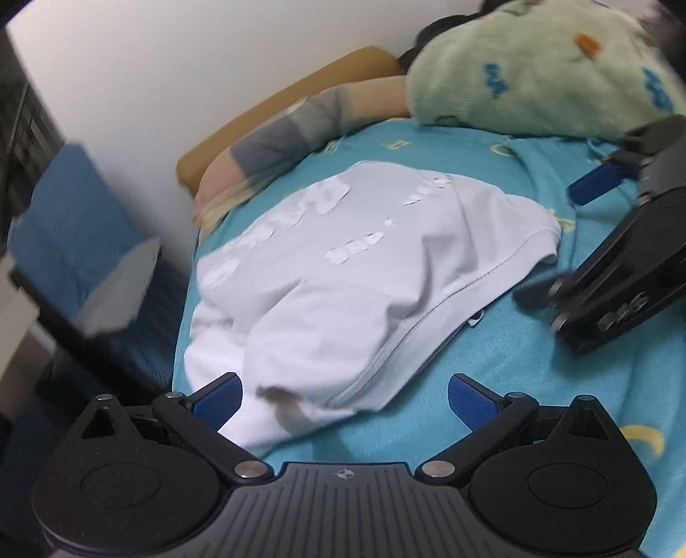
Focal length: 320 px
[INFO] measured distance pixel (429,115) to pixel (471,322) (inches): 16.1
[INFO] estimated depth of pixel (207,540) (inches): 1.5
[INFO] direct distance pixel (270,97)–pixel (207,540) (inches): 43.7
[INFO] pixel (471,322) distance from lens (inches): 7.3
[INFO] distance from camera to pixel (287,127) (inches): 25.9
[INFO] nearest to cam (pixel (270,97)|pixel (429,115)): pixel (429,115)
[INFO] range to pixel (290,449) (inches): 7.1
